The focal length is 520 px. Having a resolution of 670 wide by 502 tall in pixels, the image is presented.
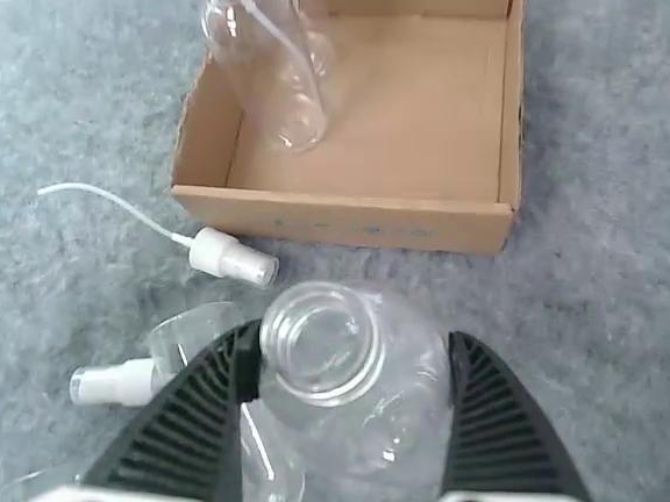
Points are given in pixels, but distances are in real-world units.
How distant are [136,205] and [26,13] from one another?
20.8 centimetres

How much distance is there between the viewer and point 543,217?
256 millimetres

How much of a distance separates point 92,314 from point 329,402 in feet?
0.701

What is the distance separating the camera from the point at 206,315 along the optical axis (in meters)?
0.276

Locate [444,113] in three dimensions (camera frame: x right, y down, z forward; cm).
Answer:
(6.3, -7.9, 30.0)

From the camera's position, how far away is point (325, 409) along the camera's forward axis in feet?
0.401

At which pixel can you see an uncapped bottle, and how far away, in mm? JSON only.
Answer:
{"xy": [351, 396], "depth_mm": 121}

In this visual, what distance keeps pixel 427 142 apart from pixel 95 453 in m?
0.237

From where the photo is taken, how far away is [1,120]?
35.9 cm

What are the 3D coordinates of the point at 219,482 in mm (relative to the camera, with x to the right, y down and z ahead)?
(-19, 38, 87)

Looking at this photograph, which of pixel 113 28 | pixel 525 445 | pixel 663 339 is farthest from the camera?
pixel 113 28

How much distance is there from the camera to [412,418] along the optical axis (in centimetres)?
12.2

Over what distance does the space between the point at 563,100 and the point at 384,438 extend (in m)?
0.229

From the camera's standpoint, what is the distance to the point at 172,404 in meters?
0.102

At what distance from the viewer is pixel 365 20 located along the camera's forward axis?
334 millimetres

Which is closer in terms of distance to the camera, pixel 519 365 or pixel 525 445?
pixel 525 445

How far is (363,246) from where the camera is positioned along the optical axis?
0.276m

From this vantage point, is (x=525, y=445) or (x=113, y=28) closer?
(x=525, y=445)
